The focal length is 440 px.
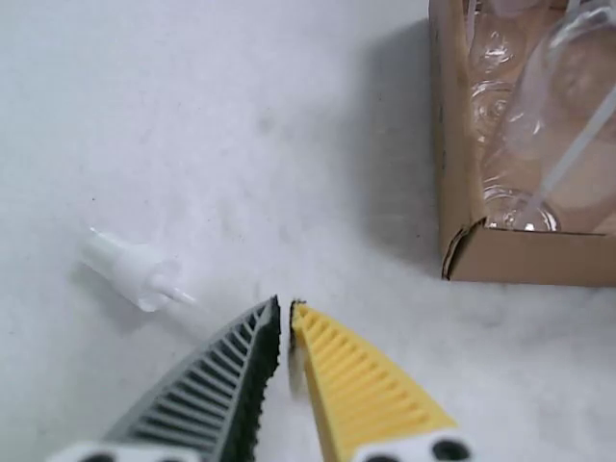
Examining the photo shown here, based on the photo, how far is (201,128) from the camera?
0.615 feet

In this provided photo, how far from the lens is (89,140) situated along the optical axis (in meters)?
0.187

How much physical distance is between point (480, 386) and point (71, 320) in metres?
0.145

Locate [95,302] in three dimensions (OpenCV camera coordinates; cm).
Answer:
(-7.5, 2.8, 16.2)

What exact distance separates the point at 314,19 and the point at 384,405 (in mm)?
176

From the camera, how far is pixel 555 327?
151 millimetres

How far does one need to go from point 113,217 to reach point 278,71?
0.311ft

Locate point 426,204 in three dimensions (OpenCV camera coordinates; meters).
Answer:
(0.050, -0.009, 0.171)

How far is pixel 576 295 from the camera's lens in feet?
0.508

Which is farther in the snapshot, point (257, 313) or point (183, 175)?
point (183, 175)

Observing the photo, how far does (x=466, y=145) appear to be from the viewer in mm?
130

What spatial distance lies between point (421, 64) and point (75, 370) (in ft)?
0.607

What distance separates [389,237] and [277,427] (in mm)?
78

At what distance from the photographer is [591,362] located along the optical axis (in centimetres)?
14.7

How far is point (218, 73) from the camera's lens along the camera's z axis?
197 millimetres

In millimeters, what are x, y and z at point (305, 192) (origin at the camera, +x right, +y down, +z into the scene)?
(3, -14, 175)

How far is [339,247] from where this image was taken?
0.166 m

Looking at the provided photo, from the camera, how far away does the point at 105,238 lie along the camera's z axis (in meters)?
0.168

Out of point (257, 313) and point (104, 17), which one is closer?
point (257, 313)

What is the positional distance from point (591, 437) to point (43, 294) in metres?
0.195

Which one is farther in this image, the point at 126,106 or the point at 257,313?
the point at 126,106
